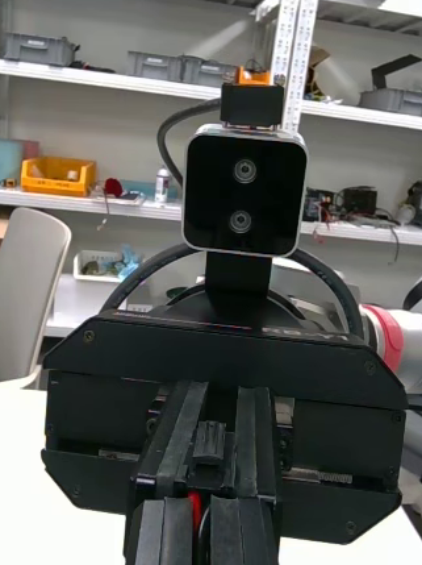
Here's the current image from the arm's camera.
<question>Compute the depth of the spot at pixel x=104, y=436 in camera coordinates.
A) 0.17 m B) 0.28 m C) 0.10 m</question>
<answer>A</answer>
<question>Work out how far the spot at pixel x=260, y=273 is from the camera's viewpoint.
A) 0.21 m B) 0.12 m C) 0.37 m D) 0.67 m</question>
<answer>A</answer>
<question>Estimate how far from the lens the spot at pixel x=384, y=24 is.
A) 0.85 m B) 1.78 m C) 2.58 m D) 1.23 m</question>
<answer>C</answer>
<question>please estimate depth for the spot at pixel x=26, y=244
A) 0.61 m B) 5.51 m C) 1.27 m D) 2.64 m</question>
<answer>C</answer>
